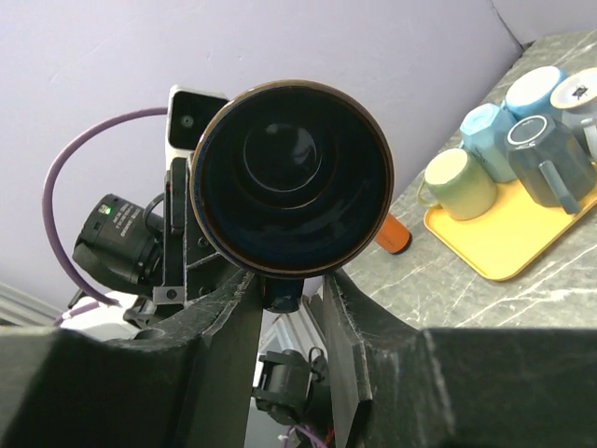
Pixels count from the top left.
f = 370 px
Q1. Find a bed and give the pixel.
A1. no bed in view

Q2. Where in the image can you see a handle?
A2. column 281, row 291

Q3. How far are the spot at column 201, row 399 and the spot at column 121, row 248 from each other?
A3. 23.9 cm

Q4. Which is nearer in depth, the spot at column 401, row 259 or the spot at column 240, row 241?
A4. the spot at column 240, row 241

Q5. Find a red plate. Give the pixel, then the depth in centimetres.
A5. red plate not found

